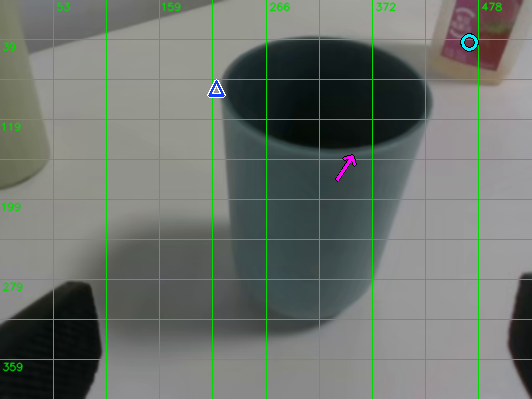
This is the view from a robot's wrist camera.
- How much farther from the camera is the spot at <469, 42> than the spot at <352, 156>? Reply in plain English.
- Estimated 236 mm.
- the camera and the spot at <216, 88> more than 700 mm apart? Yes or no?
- no
